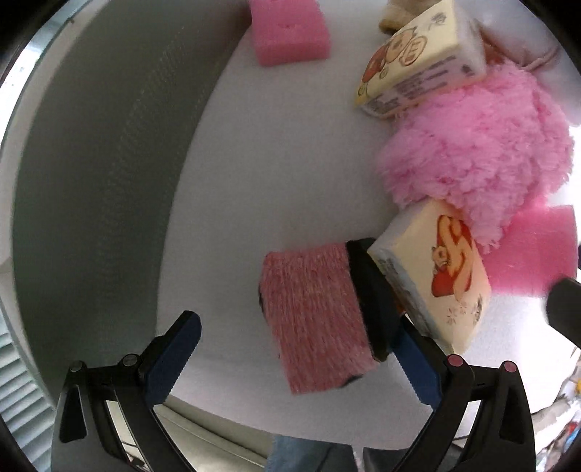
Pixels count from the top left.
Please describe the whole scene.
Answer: A robot gripper with dark fingers is held over a pale surface, with a tall grey wall along the left side. Below it is a reddish-pink block with a black side, next to a cream pack with a cartoon animal printed on it. A fluffy pink item, another cream pack and more pink pieces are toward the top and right.
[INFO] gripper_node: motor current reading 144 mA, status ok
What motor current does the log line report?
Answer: The log line reports a motor current of 144 mA.
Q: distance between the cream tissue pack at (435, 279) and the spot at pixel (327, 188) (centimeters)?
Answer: Approx. 6.6 centimetres.
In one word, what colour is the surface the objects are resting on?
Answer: White
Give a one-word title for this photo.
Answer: Reaching
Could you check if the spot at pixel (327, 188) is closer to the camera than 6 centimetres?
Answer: No.
